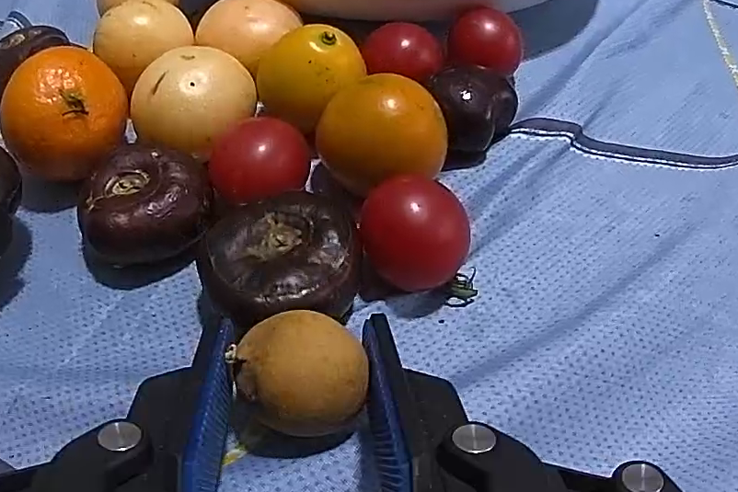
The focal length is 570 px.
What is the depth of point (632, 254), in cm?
15.1
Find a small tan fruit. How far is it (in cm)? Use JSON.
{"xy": [303, 372], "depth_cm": 10.4}
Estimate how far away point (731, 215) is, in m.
0.154
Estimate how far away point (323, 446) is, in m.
0.117
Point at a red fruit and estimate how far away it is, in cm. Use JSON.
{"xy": [415, 223], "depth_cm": 14.0}
